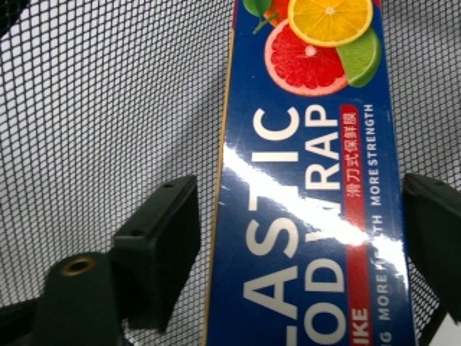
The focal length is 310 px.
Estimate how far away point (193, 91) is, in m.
0.217
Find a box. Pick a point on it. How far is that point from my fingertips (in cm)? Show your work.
Where the fingertips would meet: at (297, 191), depth ≈ 11.2 cm
Box: at (310, 280), depth ≈ 6.6 cm
Ahead = object depth − fingertip depth = 6.6 − 11.2 = -4.6 cm
Right of the fingertips ≈ -0.1 cm
Down from the fingertips ≈ 1.6 cm
Straight-line distance = √(ahead² + right² + down²) = √((-4.6)² + (-0.1)² + 1.6²) = 4.9 cm
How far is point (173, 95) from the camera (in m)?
0.220
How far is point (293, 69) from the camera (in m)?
0.102
